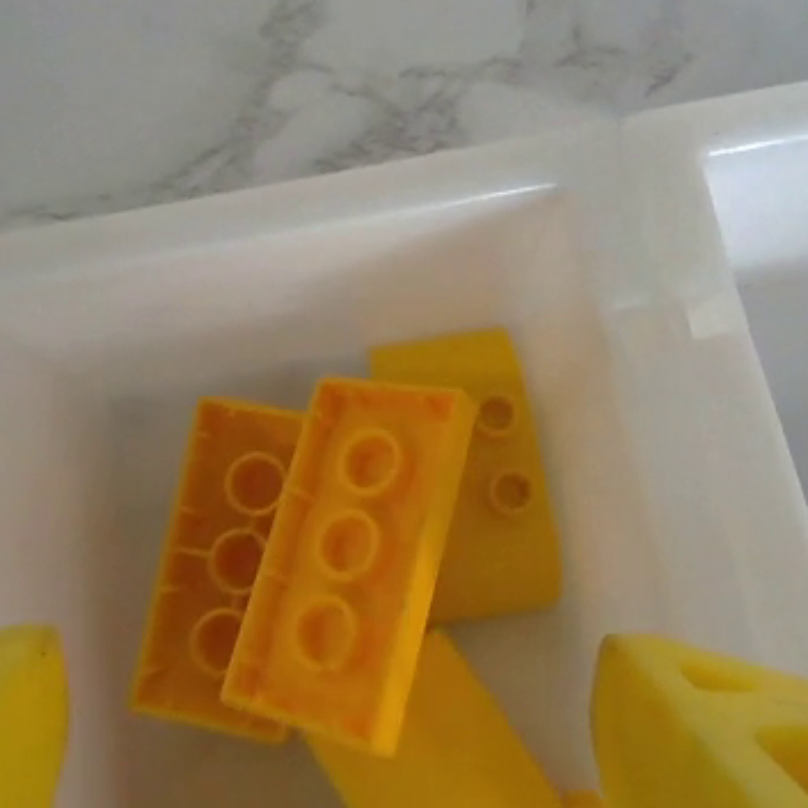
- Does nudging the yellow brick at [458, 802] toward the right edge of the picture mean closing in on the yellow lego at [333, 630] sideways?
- No
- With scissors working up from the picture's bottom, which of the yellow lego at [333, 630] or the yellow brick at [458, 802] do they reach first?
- The yellow brick
